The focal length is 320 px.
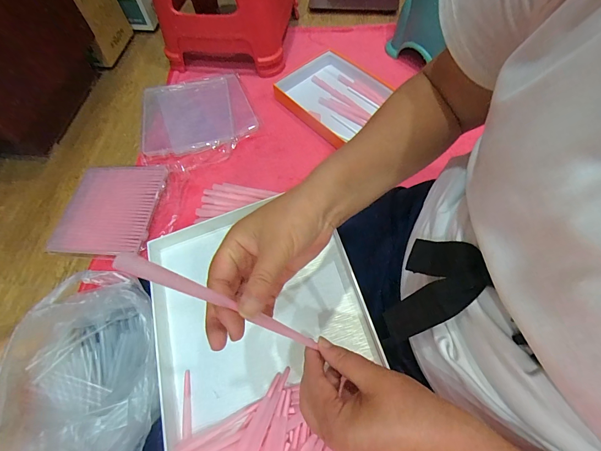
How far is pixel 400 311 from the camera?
298mm

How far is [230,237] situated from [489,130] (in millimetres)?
207

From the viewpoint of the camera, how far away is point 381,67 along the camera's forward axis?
90.0 cm

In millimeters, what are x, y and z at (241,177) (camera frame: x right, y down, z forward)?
(-125, -101, 679)

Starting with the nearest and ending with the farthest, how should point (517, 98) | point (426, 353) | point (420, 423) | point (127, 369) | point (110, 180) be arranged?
point (517, 98), point (420, 423), point (426, 353), point (127, 369), point (110, 180)

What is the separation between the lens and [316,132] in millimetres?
747

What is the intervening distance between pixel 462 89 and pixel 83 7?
904 mm

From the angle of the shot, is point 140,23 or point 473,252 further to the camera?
point 140,23

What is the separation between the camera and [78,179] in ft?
2.360

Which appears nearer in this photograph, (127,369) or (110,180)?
(127,369)

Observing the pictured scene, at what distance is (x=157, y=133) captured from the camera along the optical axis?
720 mm

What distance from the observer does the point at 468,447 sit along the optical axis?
8.58 inches

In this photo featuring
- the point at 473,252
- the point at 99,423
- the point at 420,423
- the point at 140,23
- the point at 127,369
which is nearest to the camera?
the point at 420,423

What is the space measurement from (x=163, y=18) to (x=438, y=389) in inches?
36.79

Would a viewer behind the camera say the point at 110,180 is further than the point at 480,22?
Yes

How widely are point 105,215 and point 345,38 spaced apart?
29.83 inches

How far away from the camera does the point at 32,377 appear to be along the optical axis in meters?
0.416

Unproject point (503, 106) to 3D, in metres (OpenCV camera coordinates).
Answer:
(0.127, -0.074, 0.201)

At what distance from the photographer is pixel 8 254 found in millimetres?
644

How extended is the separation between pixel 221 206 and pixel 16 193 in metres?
0.487

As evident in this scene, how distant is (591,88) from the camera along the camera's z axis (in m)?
0.154

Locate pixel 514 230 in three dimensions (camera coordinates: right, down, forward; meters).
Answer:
(0.126, 0.003, 0.188)

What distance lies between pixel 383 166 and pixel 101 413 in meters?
0.433
